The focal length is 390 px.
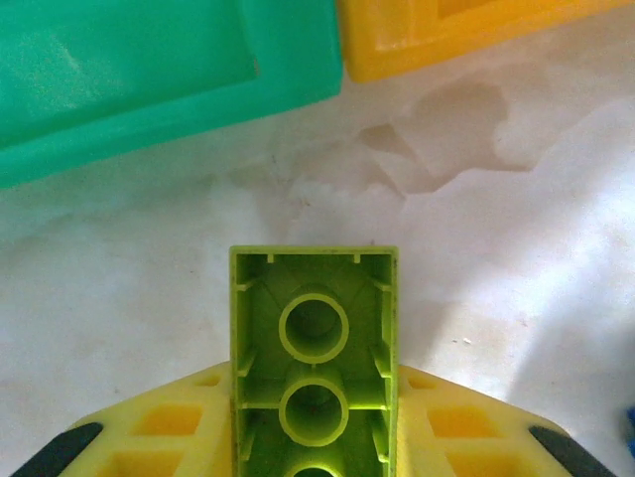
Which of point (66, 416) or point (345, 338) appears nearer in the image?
point (345, 338)

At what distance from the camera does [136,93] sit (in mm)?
70

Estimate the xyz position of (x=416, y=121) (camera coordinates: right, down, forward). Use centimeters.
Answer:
(2.8, -3.2, 10.4)

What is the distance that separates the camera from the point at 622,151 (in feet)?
0.338

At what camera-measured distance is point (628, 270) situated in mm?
103

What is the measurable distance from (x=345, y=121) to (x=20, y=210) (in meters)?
0.092

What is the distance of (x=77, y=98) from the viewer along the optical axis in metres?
0.069

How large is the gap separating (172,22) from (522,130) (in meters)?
0.089

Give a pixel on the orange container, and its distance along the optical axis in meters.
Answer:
[466,30], 0.070 meters

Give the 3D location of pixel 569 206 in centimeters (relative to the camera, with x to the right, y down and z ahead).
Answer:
(6.9, -0.9, 10.3)

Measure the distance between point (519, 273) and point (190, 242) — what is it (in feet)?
0.289

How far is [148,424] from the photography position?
2.63 inches

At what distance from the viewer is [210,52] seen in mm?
67

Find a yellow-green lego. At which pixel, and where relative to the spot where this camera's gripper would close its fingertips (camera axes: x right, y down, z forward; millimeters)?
[315,339], offset (0, -14, -11)

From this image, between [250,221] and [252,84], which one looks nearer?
[252,84]

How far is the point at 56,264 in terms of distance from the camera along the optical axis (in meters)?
0.105

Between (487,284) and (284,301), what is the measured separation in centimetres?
5.6

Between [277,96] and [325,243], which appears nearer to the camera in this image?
[277,96]

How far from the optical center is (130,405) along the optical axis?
0.069m
